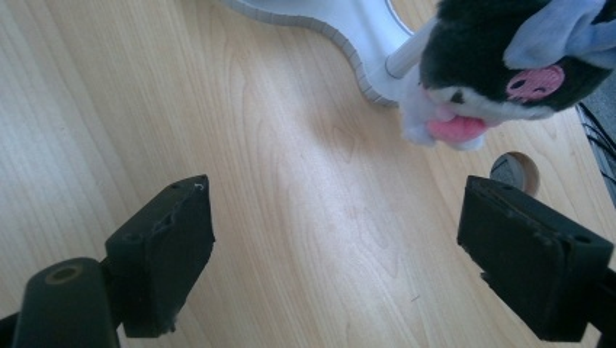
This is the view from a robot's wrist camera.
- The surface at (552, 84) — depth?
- 12.7 centimeters
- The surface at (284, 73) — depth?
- 24.3 centimeters
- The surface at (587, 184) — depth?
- 28.5 centimeters
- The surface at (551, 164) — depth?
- 27.9 centimeters
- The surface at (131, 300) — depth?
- 6.6 centimeters
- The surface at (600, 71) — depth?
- 12.1 centimeters
